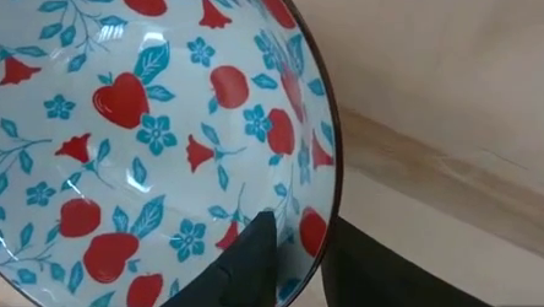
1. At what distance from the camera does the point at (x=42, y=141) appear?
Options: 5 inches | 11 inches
5 inches
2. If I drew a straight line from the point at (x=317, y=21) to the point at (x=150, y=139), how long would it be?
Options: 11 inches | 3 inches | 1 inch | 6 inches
3 inches
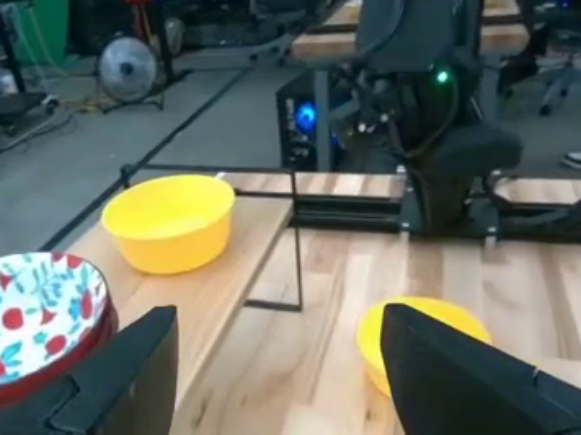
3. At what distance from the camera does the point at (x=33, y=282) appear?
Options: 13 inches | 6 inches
13 inches
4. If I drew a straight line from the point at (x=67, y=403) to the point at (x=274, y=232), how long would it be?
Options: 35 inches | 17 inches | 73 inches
17 inches
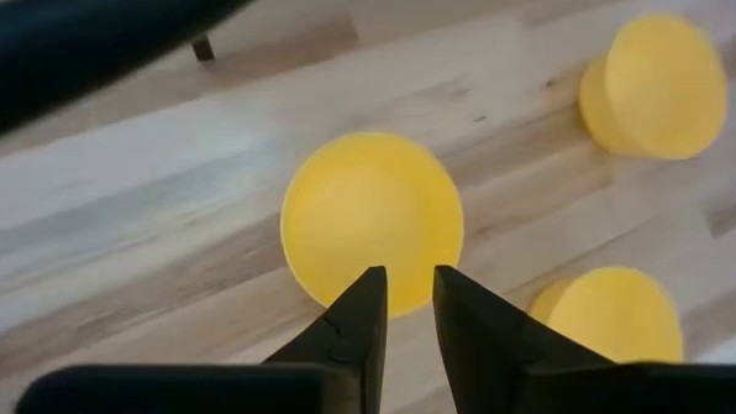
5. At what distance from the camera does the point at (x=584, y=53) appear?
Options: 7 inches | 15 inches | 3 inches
15 inches
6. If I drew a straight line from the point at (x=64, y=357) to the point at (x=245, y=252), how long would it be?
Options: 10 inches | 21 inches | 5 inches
5 inches
